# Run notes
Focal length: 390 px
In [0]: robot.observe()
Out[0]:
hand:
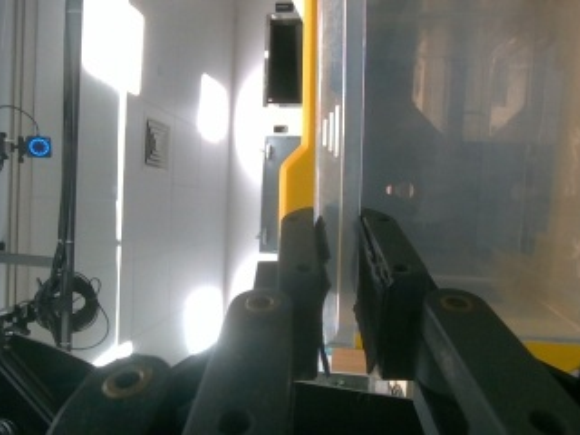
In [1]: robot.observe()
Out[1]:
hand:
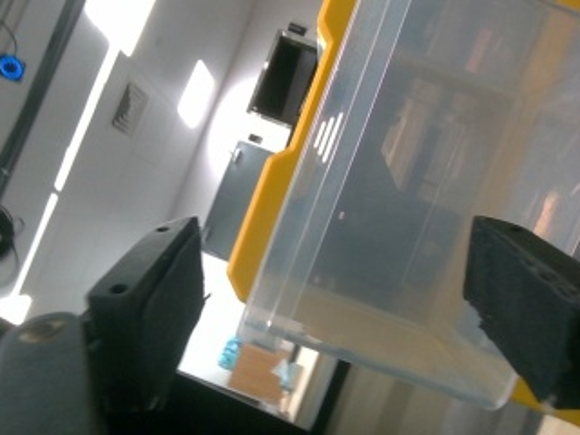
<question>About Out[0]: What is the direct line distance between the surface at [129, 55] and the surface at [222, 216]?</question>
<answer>About 1.76 m</answer>
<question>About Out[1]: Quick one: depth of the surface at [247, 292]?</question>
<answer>About 0.19 m</answer>
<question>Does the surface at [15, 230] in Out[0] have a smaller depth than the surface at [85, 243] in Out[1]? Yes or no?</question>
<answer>Yes</answer>
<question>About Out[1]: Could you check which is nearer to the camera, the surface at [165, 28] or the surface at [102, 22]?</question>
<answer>The surface at [102, 22]</answer>
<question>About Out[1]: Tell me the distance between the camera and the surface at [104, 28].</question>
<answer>About 2.33 m</answer>
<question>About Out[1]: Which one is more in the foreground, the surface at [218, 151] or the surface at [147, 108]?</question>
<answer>The surface at [147, 108]</answer>
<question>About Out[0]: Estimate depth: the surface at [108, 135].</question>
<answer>About 2.42 m</answer>
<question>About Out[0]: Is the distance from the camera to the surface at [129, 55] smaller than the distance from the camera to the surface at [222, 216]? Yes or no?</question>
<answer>Yes</answer>
